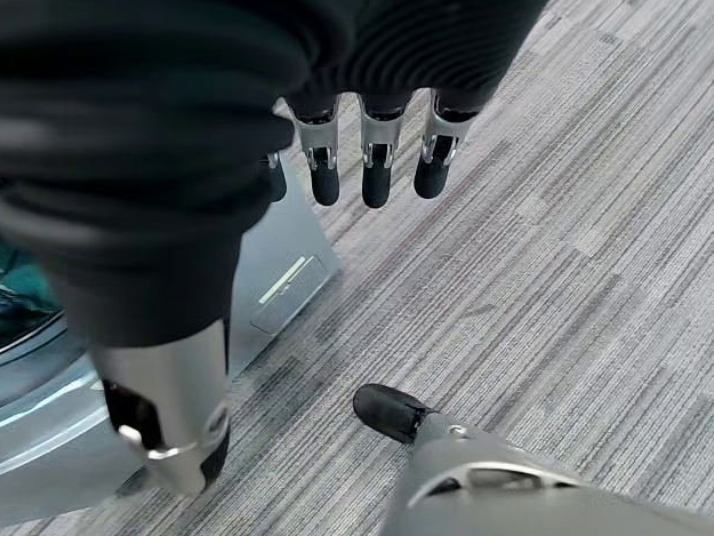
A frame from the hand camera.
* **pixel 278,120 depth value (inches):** 2.6
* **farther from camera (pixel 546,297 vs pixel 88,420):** pixel 546,297
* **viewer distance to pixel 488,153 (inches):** 27.0
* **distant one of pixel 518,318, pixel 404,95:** pixel 518,318
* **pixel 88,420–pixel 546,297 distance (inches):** 24.8
